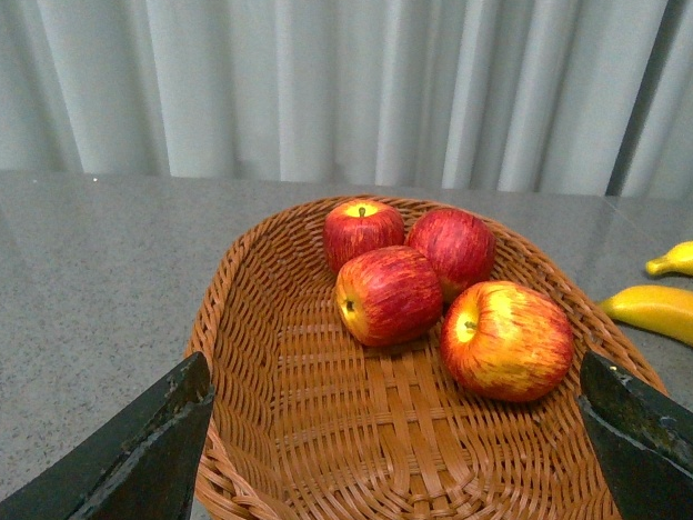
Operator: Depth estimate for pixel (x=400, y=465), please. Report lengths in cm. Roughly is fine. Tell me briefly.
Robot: The z-distance from the camera to pixel (x=400, y=465) is 23 centimetres.
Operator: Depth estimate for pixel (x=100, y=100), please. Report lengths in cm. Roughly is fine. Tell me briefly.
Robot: The z-distance from the camera to pixel (x=100, y=100) is 61 centimetres.
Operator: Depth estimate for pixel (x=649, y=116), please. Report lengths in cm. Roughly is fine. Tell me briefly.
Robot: The z-distance from the camera to pixel (x=649, y=116) is 60 centimetres.
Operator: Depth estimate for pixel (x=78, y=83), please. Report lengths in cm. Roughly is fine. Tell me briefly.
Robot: The z-distance from the camera to pixel (x=78, y=83) is 59 centimetres.
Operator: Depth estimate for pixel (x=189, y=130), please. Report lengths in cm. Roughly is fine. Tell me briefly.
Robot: The z-distance from the camera to pixel (x=189, y=130) is 62 centimetres.
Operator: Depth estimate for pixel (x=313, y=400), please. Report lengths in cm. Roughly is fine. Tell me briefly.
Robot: The z-distance from the camera to pixel (x=313, y=400) is 27 centimetres.
